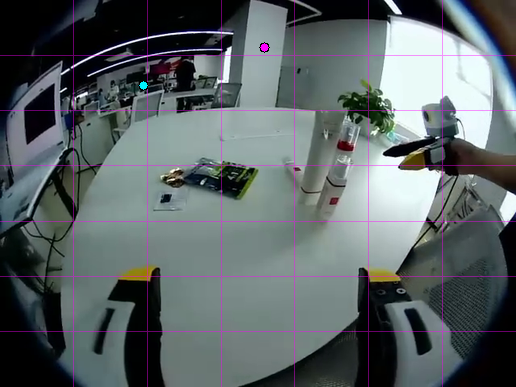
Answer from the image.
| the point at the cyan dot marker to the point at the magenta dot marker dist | 322.3cm |
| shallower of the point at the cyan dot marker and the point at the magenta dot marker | The point at the magenta dot marker |
